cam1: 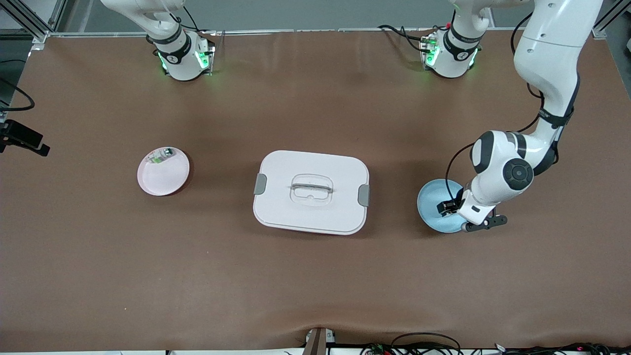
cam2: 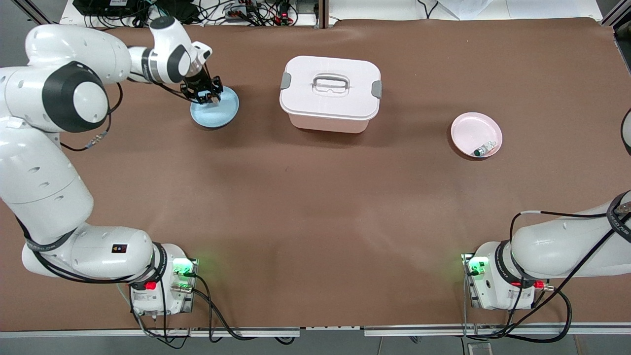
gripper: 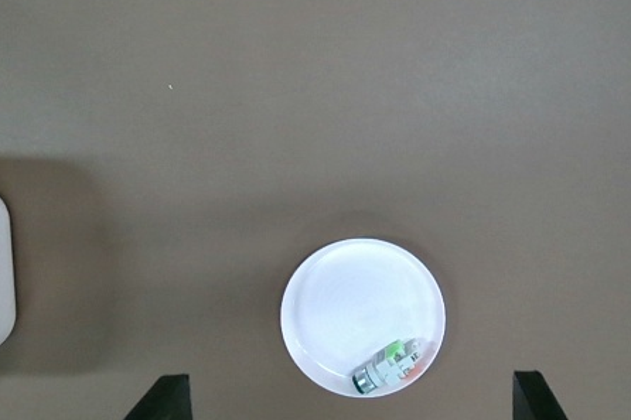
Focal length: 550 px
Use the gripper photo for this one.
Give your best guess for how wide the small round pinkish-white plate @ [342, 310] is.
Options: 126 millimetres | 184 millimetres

184 millimetres

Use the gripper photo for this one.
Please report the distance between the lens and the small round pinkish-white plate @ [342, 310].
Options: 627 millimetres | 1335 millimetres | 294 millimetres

627 millimetres

